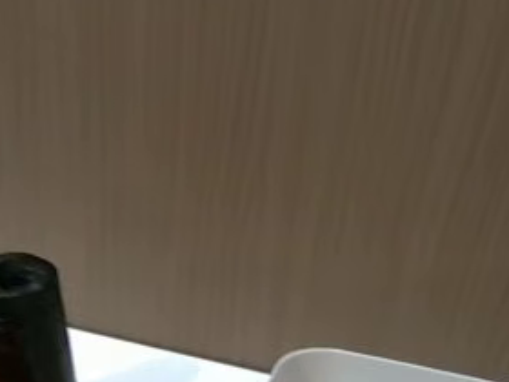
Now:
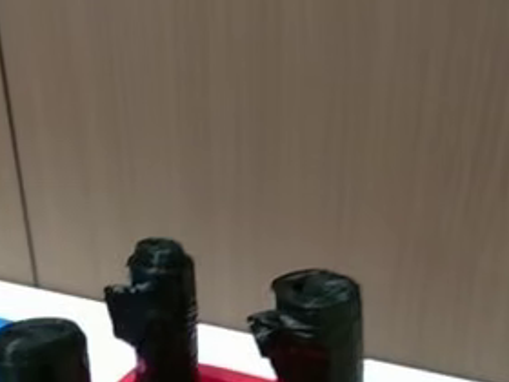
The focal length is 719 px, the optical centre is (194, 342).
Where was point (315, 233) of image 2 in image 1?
[80, 211]
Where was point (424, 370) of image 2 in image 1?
[195, 356]
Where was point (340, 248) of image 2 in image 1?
[106, 227]
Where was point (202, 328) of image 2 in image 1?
out of view
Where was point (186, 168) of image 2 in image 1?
out of view
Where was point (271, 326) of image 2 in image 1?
out of view
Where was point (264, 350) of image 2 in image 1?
out of view
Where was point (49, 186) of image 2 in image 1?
out of view
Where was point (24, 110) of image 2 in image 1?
out of view
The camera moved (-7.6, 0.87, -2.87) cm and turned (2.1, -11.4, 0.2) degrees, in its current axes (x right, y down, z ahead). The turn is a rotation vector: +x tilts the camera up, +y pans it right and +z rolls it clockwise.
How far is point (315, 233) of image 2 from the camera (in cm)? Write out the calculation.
Same point in image 1: (80, 211)
Lens distortion: small
Corrected for the turn = (80, 211) rotated by (-2.1, 11.4, -0.2) degrees = (224, 240)
Shift in x = 224 - 315 = -91 px
Pixels from centre = 224 - 194 = 30 px
Depth = (focal length × move right - pixels from centre × move ahead) / shift = (719 × (-7.6) - 30 × (-2.87)) / (-91) = (-5464.4 - (-86.1)) / (-91) = -5378.3 / (-91) = 59.1 cm
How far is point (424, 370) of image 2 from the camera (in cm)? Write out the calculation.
Same point in image 1: (195, 356)
Lens distortion: small
Corrected for the turn = (195, 356) rotated by (-2.1, 11.4, -0.2) degrees = (340, 383)
Shift in x = 340 - 424 = -84 px
Pixels from centre = 340 - 194 = 146 px
Depth = (focal length × move right - pixels from centre × move ahead) / shift = (719 × (-7.6) - 146 × (-2.87)) / (-84) = (-5464.4 - (-419.02)) / (-84) = -5045.38 / (-84) = 60.1 cm
